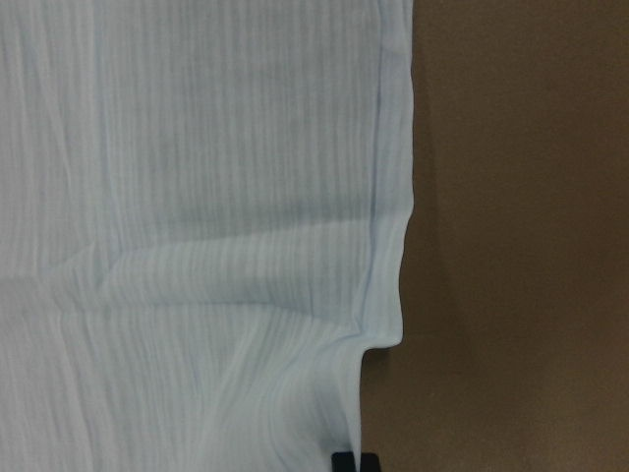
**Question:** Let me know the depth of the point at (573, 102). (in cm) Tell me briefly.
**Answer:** Depth: 17 cm.

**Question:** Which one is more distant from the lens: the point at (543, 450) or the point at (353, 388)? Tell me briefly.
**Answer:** The point at (543, 450) is further away.

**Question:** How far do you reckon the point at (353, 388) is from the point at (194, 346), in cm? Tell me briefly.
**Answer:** About 8 cm apart.

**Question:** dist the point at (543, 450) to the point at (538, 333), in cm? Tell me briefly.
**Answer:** roughly 5 cm

